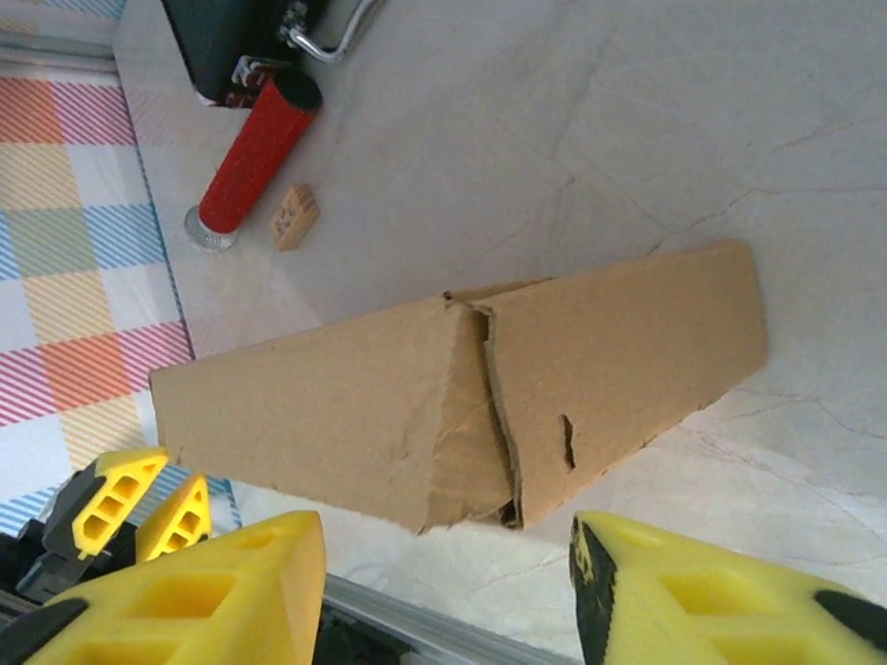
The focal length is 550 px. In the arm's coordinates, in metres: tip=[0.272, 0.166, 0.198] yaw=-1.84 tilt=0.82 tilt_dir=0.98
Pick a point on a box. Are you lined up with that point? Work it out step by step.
Box: at (478, 405)
Where the gripper would land if lowered straight down: (661, 412)
Error right in the image ≈ -0.014 m
Error up in the image ≈ 0.014 m
Image right, in the arm's axes = (cos(yaw), sin(yaw)) = (cos(-1.84), sin(-1.84)) = (-0.266, -0.964)
Image up, in the arm's axes = (-sin(yaw), cos(yaw)) = (0.964, -0.266)
Move = error right · image right + error up · image up = -0.014 · (-0.266, -0.964) + 0.014 · (0.964, -0.266) = (0.017, 0.010) m
New position = tip + move = (0.272, 0.166) + (0.017, 0.010) = (0.289, 0.176) m
Length of the move = √(0.017² + 0.010²) = 0.01972 m
Lined up (within 0.02 m)? 0.01972 < 0.02, so yes
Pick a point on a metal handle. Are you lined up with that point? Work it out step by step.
Metal handle: at (297, 40)
Where the gripper would land if lowered straight down: (661, 412)
Error right in the image ≈ -0.294 m
Error up in the image ≈ 0.169 m
Image right, in the arm's axes = (cos(yaw), sin(yaw)) = (cos(-1.84), sin(-1.84)) = (-0.266, -0.964)
Image up, in the arm's axes = (-sin(yaw), cos(yaw)) = (0.964, -0.266)
Move = error right · image right + error up · image up = -0.294 · (-0.266, -0.964) + 0.169 · (0.964, -0.266) = (0.241, 0.238) m
New position = tip + move = (0.272, 0.166) + (0.241, 0.238) = (0.513, 0.404) m
Length of the move = √(0.241² + 0.238²) = 0.339 m
Lined up (within 0.02 m)? 0.339 ≥ 0.02, so no
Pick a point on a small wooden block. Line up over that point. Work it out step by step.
Small wooden block: at (297, 214)
Where the gripper would land if lowered straight down: (661, 412)
Error right in the image ≈ -0.345 m
Error up in the image ≈ 0.053 m
Image right, in the arm's axes = (cos(yaw), sin(yaw)) = (cos(-1.84), sin(-1.84)) = (-0.266, -0.964)
Image up, in the arm's axes = (-sin(yaw), cos(yaw)) = (0.964, -0.266)
Move = error right · image right + error up · image up = -0.345 · (-0.266, -0.964) + 0.053 · (0.964, -0.266) = (0.143, 0.318) m
New position = tip + move = (0.272, 0.166) + (0.143, 0.318) = (0.415, 0.484) m
Length of the move = √(0.143² + 0.318²) = 0.349 m
Lined up before the move (within 0.02 m)? 0.349 ≥ 0.02, so no
